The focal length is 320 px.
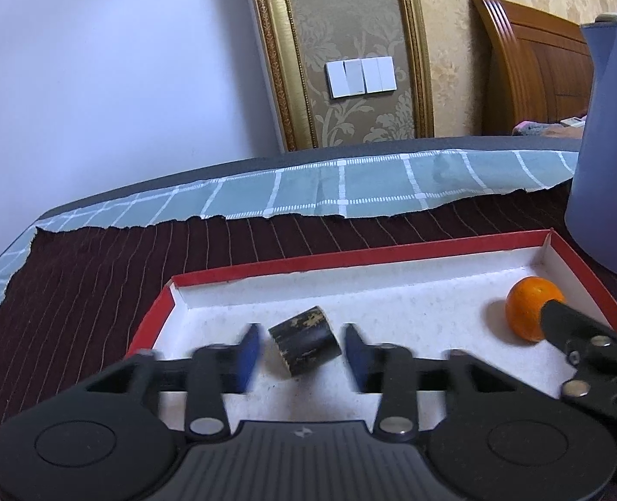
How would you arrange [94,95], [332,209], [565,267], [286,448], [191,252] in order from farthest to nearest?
1. [94,95]
2. [332,209]
3. [191,252]
4. [565,267]
5. [286,448]

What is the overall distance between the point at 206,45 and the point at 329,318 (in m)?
0.740

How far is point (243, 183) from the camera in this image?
0.453 meters

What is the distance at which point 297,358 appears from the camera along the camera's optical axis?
173 mm

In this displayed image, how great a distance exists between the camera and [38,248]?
41.9cm

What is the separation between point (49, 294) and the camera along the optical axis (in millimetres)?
309

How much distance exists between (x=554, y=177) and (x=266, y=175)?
1.362ft

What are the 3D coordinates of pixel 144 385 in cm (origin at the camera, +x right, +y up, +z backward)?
(-4.3, -3.5, -7.2)

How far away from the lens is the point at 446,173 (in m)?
0.384

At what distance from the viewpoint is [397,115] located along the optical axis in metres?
0.762

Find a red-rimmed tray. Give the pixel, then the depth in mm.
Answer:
(362, 259), 229 mm

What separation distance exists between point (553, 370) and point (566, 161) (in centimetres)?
38.9

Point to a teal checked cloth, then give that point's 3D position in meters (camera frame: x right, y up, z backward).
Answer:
(348,183), at (0.051, 0.085, -0.403)

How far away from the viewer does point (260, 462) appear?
0.049 meters

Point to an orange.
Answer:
(530, 308)

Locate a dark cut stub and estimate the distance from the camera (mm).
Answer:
(306, 346), 174 mm

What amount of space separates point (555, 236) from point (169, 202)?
48.8 centimetres

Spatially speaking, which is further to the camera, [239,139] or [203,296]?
[239,139]

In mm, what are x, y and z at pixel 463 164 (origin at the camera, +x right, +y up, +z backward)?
(211, 118, -397)

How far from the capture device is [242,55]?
0.681 metres

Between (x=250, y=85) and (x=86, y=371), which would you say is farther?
(x=250, y=85)
